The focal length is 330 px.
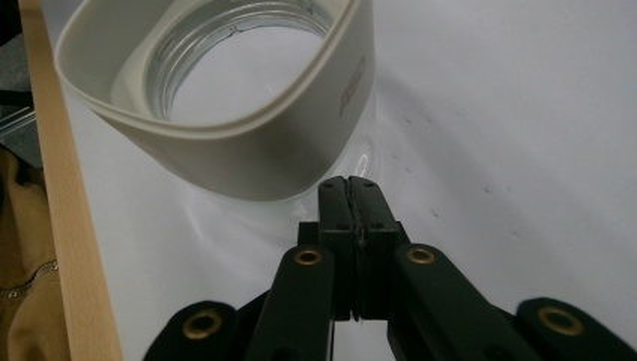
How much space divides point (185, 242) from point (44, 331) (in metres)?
0.10

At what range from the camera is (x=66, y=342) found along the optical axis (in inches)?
7.19

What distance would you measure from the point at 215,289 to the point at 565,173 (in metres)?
0.18

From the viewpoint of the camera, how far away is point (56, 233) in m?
0.20

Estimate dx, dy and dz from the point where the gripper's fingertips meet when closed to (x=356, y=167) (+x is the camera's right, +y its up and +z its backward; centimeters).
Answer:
(1.2, 1.3, -6.2)

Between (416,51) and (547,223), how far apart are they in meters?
0.12

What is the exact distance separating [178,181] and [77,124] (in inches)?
3.67

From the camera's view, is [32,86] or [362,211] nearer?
[362,211]

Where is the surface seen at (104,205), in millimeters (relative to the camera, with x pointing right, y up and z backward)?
(-124, -15, -188)

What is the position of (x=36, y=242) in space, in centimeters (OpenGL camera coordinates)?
(-18.2, -4.1, -20.9)

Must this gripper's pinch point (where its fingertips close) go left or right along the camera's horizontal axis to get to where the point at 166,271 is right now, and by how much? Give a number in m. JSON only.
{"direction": "left", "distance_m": 0.087}

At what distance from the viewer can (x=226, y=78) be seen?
8.39 inches

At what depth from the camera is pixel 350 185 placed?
0.11 m

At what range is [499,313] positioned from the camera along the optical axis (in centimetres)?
5.3

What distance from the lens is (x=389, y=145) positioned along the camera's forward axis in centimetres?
17.6

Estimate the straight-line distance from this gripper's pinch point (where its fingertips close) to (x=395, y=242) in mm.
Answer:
38

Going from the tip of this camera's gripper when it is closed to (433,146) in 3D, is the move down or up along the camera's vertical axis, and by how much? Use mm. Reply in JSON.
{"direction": "up", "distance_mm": 24}

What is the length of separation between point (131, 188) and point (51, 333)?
93mm

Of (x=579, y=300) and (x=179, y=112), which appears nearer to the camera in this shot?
(x=579, y=300)

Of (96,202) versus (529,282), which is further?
(96,202)

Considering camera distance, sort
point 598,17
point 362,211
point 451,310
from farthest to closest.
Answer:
1. point 598,17
2. point 362,211
3. point 451,310

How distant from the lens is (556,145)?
0.531 ft

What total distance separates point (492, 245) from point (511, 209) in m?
0.02

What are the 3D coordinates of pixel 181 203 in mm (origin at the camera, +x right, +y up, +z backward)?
(-76, -13, -182)

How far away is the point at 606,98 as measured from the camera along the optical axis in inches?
6.61

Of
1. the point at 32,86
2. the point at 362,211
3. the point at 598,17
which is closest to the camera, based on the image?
the point at 362,211

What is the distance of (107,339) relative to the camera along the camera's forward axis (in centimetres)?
16.6
